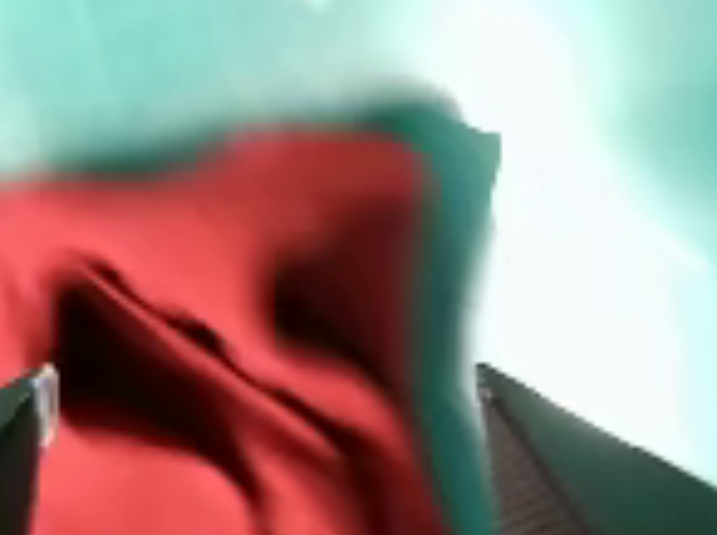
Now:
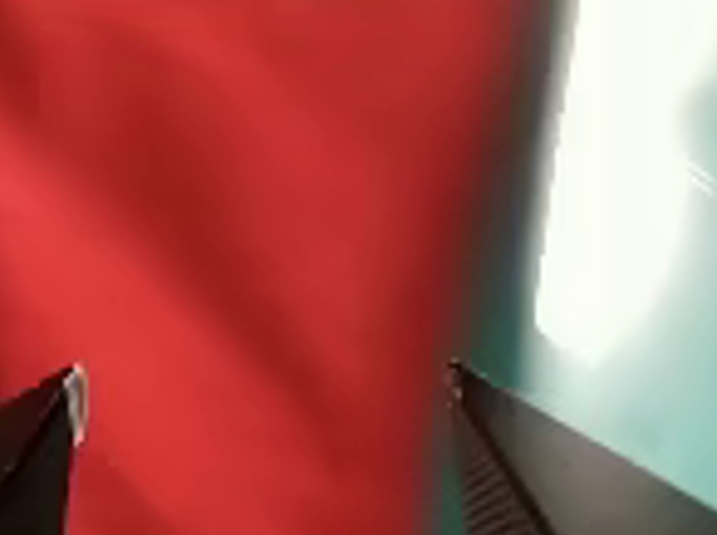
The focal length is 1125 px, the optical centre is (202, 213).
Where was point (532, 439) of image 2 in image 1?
on the gripper
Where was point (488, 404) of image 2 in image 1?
on the gripper
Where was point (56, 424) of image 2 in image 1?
on the gripper
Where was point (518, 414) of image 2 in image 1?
on the gripper
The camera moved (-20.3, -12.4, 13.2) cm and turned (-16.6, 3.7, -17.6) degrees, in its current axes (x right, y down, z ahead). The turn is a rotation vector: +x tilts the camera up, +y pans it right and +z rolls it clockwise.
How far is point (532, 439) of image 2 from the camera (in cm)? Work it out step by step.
Match in image 1: it moves with the camera, so can't triangulate
Estimated depth ≈ 13.1 cm
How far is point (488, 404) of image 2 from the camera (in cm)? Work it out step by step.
Match in image 1: it moves with the camera, so can't triangulate
Estimated depth ≈ 14.4 cm
